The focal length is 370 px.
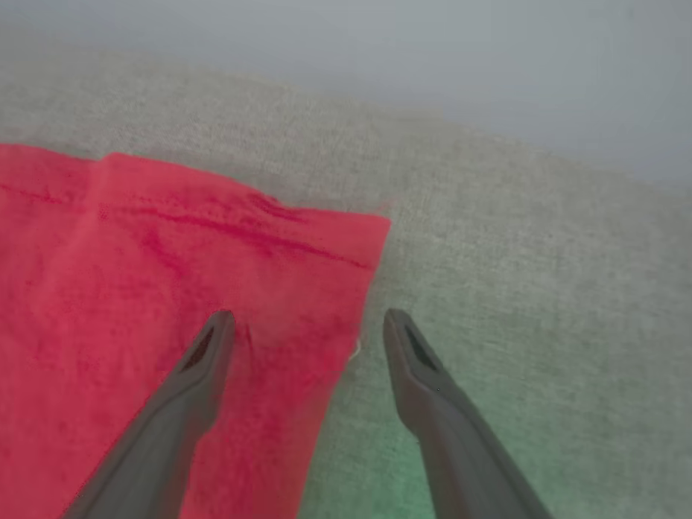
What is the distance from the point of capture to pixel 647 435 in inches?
5.05

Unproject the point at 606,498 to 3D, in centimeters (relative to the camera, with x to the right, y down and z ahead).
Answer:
(8.4, 7.7, 12.6)

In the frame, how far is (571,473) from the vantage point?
126 millimetres

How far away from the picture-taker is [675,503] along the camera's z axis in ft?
0.439

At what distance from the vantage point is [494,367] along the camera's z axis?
12.2 centimetres

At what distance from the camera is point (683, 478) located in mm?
133

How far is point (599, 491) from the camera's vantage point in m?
0.126

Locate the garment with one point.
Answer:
(10,287)

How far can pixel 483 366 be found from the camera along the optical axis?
12.0cm

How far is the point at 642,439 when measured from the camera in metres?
0.127
